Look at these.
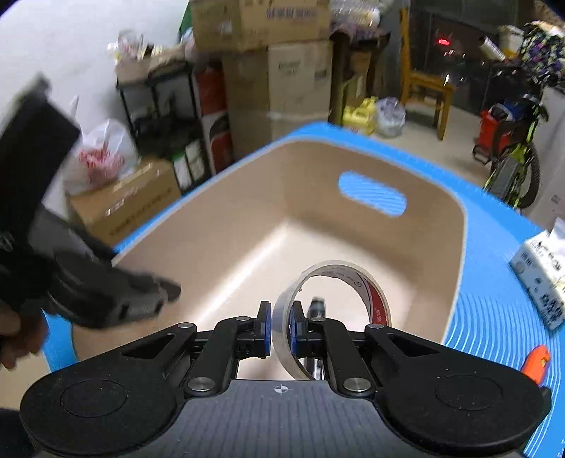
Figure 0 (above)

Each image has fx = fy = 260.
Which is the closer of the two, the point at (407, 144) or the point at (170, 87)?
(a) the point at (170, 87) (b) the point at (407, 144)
(a) the point at (170, 87)

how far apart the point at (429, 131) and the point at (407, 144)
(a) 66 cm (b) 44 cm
(b) 44 cm

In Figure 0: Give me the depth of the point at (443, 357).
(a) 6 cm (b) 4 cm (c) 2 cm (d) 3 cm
(a) 6 cm

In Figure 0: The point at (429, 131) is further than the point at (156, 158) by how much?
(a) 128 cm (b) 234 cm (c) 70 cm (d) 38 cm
(c) 70 cm

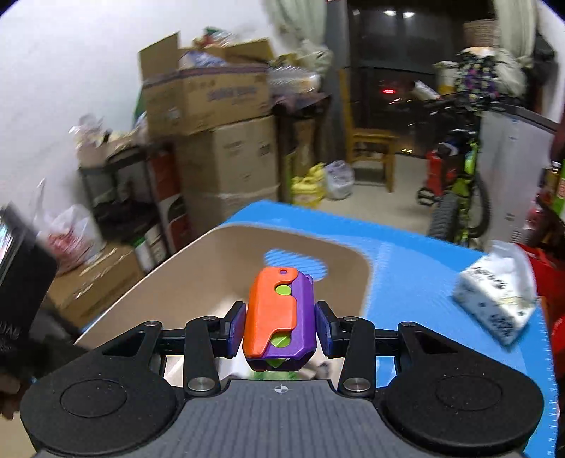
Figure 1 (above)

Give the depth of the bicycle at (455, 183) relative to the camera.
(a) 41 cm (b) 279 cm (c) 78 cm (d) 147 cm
(c) 78 cm

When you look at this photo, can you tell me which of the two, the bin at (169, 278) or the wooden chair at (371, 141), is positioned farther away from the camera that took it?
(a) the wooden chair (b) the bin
(a) the wooden chair

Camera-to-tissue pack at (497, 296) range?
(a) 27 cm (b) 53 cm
(a) 27 cm

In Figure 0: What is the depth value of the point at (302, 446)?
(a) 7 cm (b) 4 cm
(b) 4 cm

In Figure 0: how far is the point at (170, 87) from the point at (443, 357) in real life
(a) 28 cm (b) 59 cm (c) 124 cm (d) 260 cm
(c) 124 cm

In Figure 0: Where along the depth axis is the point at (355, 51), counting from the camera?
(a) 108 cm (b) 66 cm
(a) 108 cm

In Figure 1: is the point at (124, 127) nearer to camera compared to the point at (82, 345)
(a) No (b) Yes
(a) No

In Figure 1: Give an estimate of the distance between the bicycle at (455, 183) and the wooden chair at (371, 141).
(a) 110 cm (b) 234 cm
(a) 110 cm

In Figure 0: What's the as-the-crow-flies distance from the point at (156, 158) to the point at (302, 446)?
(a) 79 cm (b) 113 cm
(b) 113 cm

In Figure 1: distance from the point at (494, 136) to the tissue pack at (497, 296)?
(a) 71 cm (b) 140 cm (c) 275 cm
(b) 140 cm

